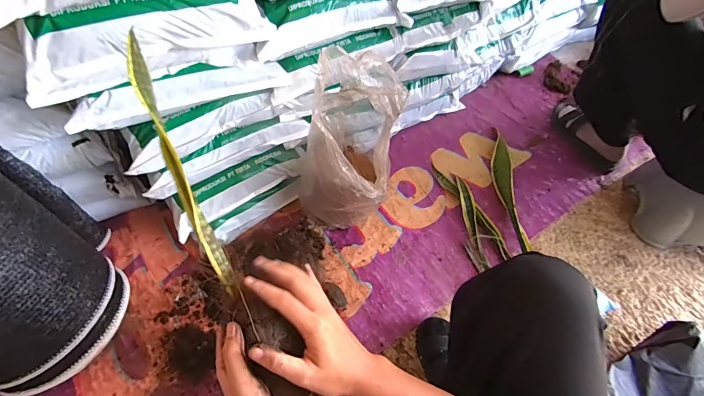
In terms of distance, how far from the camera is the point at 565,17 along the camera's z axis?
1.202 meters

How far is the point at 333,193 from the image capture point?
0.760 metres

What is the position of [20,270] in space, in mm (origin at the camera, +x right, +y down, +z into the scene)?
(-478, 104, 544)

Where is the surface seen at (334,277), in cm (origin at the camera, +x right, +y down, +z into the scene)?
(-3.9, 17.8, 84.9)

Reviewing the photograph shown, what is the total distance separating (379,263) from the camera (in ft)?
2.879

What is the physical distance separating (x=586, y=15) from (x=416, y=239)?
979mm

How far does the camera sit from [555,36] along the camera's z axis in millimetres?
1229

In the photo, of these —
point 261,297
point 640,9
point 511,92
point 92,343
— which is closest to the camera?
point 261,297

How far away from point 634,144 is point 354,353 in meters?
1.059

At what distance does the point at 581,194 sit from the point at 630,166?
192 millimetres

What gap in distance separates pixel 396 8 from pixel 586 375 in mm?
709

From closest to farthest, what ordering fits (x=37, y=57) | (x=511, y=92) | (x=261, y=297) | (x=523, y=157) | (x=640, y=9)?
(x=261, y=297)
(x=37, y=57)
(x=640, y=9)
(x=523, y=157)
(x=511, y=92)

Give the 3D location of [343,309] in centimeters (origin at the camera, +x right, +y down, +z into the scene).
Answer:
(-1.9, 23.8, 80.6)

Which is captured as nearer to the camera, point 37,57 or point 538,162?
point 37,57

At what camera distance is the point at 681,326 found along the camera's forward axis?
0.719 meters

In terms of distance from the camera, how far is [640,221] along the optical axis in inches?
37.56

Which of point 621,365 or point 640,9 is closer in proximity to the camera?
point 621,365

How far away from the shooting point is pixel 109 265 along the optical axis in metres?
0.724

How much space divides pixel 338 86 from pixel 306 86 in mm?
87

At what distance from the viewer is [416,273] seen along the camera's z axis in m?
0.868

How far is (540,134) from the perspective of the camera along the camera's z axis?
3.556ft

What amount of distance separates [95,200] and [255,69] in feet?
1.525

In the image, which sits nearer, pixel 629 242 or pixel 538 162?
pixel 629 242
